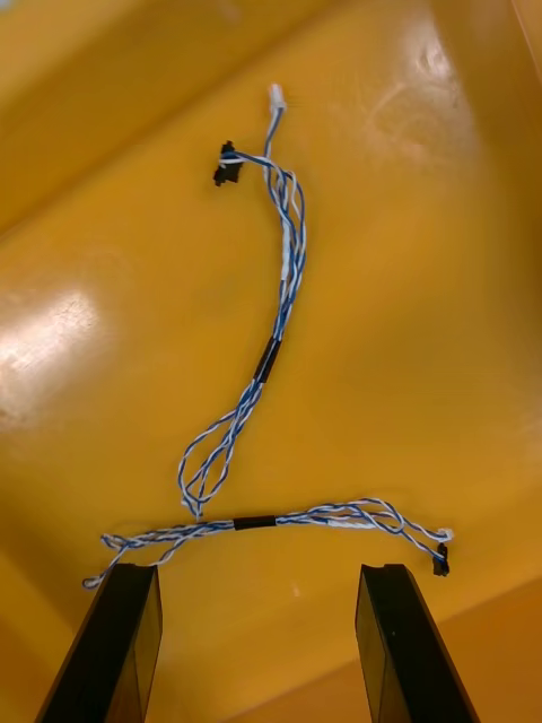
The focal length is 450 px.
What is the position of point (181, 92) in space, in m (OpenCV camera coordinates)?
(-0.028, -0.096, 0.157)

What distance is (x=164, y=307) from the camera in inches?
7.25

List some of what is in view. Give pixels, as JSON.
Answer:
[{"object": "twisted blue-and-white cable", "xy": [254, 522]}]

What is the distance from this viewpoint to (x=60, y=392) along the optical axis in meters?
0.194

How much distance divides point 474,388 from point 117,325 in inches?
6.10

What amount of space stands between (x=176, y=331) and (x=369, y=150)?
0.104 m

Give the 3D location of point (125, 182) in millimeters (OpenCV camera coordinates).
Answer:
(-52, -69, 171)

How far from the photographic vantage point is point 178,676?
0.238 m

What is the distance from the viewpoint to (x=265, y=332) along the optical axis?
0.186m

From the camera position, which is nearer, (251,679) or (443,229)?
(443,229)

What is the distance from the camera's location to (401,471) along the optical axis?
0.203 meters

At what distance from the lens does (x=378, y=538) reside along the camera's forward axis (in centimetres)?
21.3

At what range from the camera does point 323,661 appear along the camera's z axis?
23.5 centimetres

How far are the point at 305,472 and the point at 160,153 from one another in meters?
0.147

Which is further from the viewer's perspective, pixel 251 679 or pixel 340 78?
pixel 251 679

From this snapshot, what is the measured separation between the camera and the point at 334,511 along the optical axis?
20.7 centimetres

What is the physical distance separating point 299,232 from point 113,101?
0.255 feet

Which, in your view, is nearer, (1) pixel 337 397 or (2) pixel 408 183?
(2) pixel 408 183
